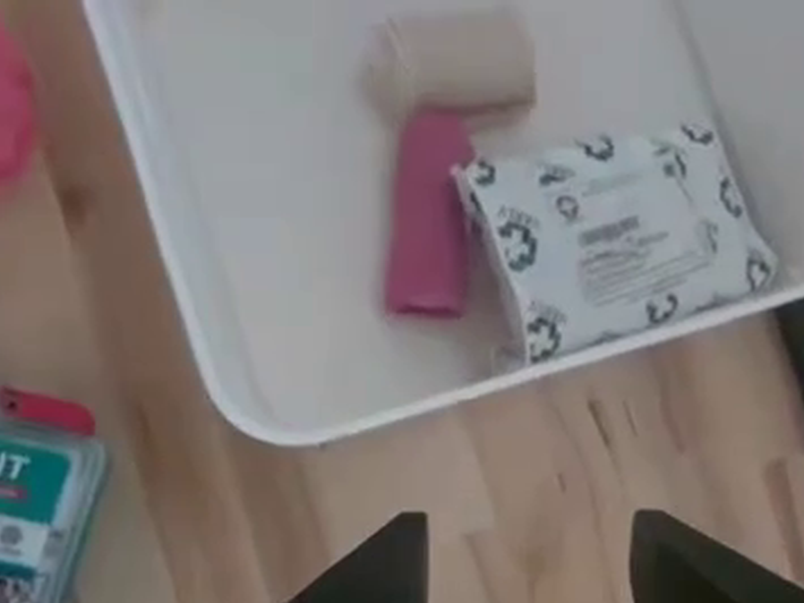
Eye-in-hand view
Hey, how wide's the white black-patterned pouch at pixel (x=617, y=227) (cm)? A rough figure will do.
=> 11 centimetres
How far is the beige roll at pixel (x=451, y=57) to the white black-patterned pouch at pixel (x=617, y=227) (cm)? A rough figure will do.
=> 14 centimetres
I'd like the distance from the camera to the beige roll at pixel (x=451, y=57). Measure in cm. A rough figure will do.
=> 42 centimetres
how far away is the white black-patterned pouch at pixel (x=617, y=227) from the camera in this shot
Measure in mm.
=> 394 millimetres
